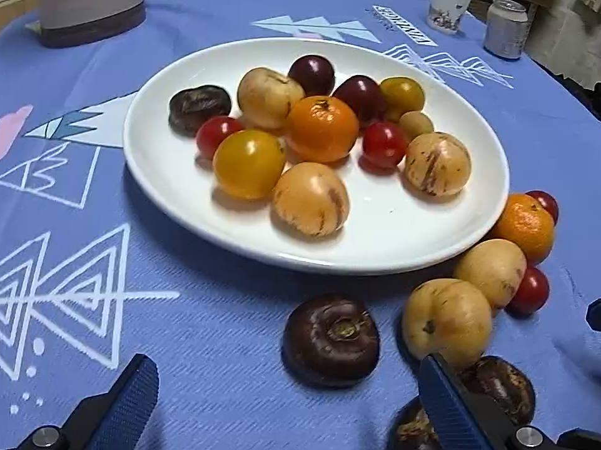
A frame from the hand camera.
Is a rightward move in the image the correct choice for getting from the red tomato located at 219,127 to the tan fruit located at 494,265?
yes
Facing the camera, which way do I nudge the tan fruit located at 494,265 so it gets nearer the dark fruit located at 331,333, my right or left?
right
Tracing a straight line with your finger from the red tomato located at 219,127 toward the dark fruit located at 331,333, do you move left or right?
right
